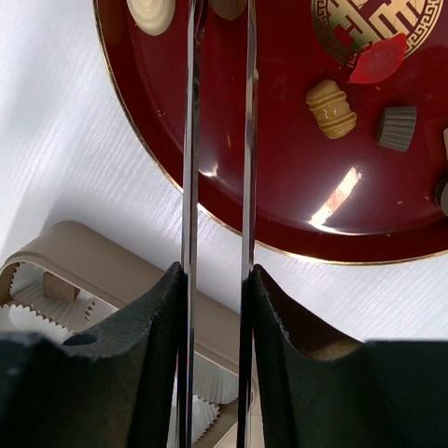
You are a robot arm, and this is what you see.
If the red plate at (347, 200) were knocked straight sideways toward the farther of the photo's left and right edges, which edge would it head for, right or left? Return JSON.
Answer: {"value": "left"}
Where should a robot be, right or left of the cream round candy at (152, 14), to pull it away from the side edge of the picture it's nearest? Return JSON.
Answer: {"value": "right"}
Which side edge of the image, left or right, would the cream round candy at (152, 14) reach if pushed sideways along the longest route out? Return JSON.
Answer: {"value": "right"}
